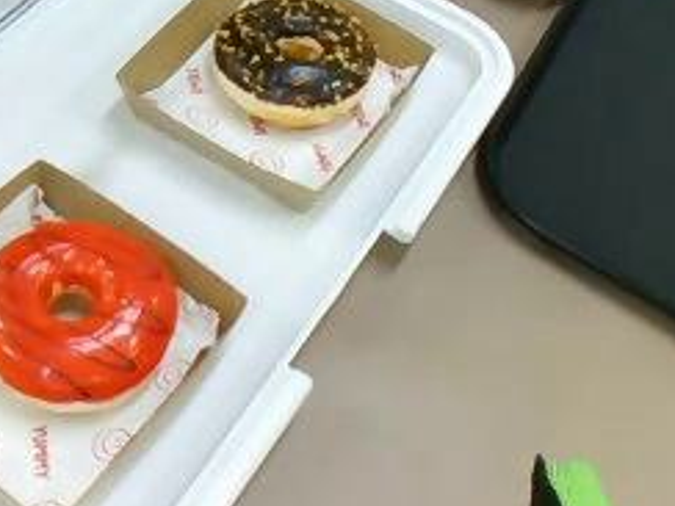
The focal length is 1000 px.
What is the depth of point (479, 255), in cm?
52.8
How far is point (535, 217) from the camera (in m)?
0.537
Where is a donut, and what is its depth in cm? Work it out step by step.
Pixel: (76, 297)
Endpoints: (29, 399), (114, 229)
Apparent size = √((114 - 29)² + (399 - 229)²) = 190 px
True size ≈ 8.9 cm
Distance = focal length · true size / apparent size = 1000 · 8.9 / 190 = 46.8 cm
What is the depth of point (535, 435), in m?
0.468
